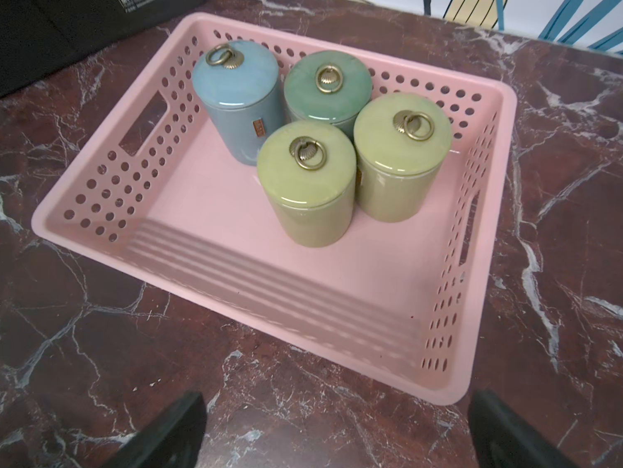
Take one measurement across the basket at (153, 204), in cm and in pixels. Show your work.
Actual span: about 34.3 cm
Edges: (121, 98), (491, 253)
Span in the image = sqrt((491 - 121)^2 + (253 - 98)^2) = 401 px
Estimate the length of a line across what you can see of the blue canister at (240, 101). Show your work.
Actual span: about 7.1 cm
Edges: (211, 119), (277, 81)
Span in the image = sqrt((277 - 211)^2 + (119 - 81)^2) = 76 px
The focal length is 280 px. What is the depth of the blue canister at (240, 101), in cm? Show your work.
Depth = focal length * actual span / span in the image = 280 * 7.1 / 76 = 26.2 cm
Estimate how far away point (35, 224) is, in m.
0.22
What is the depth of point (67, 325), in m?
0.27
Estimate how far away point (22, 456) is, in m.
0.24
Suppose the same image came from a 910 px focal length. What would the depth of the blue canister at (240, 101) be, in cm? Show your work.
Depth = focal length * actual span / span in the image = 910 * 7.1 / 76 = 85.0 cm
